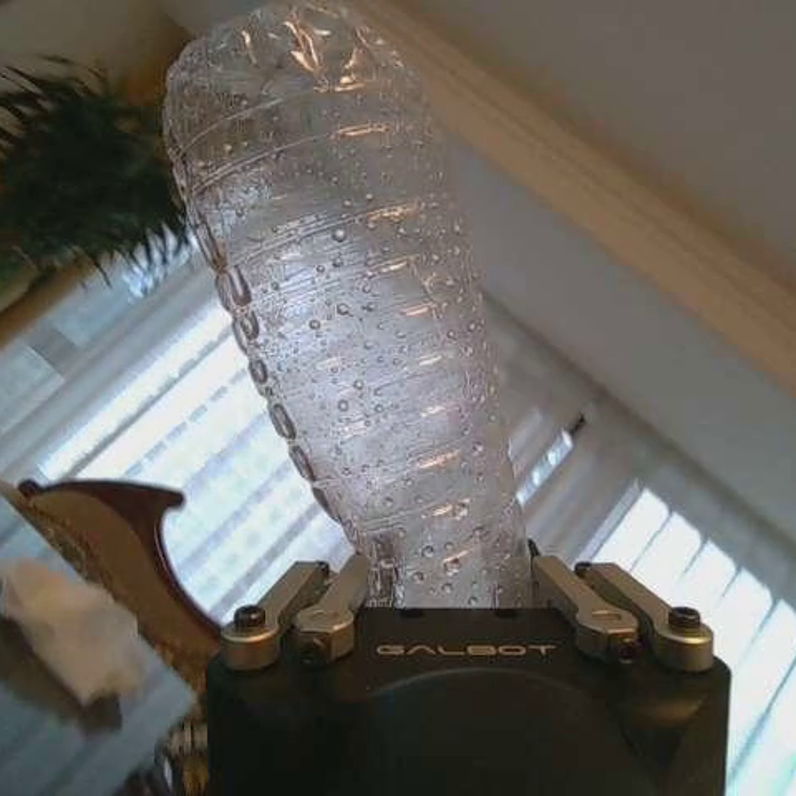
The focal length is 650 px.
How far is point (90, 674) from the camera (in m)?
0.422
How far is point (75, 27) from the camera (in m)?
2.549
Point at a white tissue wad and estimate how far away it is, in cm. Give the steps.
Location: (78, 630)
Edge pixels: (33, 649), (100, 588)
Size in the image = √((100 - 33)² + (649 - 588)²) = 91 px
Real size ≈ 6.3 cm
Distance from the camera = focal length · real size / size in the image = 650 · 6.3 / 91 = 45.0 cm
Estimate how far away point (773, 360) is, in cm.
187.9
